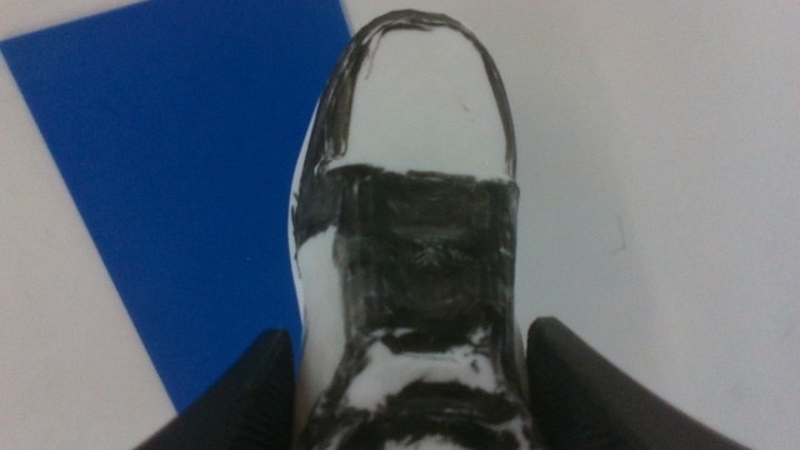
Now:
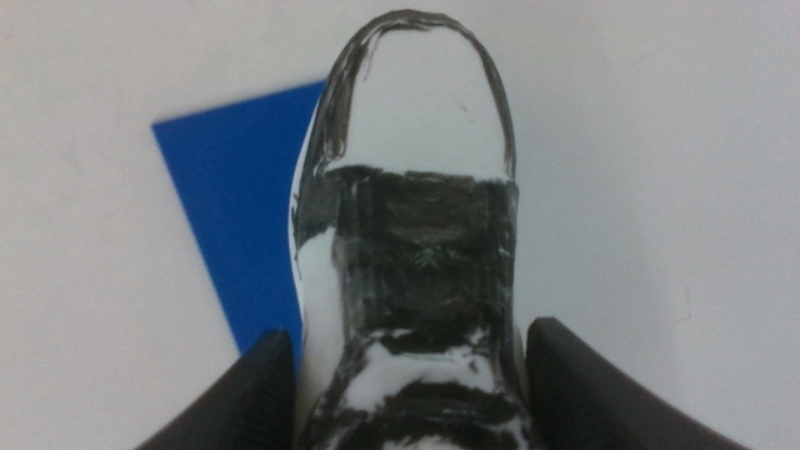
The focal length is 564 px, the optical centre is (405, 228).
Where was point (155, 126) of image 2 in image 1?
[5, 45]
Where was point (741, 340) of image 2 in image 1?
[684, 263]
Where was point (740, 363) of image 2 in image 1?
[684, 287]
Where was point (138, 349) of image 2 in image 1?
[9, 298]
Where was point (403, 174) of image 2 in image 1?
moved
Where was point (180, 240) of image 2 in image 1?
[46, 172]
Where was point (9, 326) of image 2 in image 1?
out of view
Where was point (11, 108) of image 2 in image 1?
out of view
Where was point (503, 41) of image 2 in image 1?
out of view
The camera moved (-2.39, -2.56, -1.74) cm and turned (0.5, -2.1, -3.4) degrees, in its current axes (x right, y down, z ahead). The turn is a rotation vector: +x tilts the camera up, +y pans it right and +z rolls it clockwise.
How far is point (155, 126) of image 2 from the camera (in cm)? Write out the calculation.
Match in image 1: (5, 45)
Lens distortion: small
Corrected for the turn = (5, 45) rotated by (-0.5, 2.1, 3.4) degrees = (47, 33)
Parallax in x = 47 - 155 = -108 px
Pixels from centre = 47 - 405 = -358 px
Depth = (focal length * move right - pixels from centre * move ahead) / parallax = (564 * (-2.39) - (-358) * (-1.74)) / (-108) = (-1347.96 - 622.92) / (-108) = -1970.88 / (-108) = 18.2 cm
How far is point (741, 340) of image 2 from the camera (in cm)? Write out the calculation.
Match in image 1: (684, 263)
Lens distortion: small
Corrected for the turn = (684, 263) rotated by (-0.5, 2.1, 3.4) degrees = (708, 286)
Parallax in y = 286 - 340 = -54 px
Pixels from centre = 286 - 228 = 58 px
Depth = (focal length * move down - pixels from centre * move ahead) / parallax = (564 * (-2.56) - 58 * (-1.74)) / (-54) = (-1443.84 - (-100.92)) / (-54) = -1342.92 / (-54) = 24.9 cm
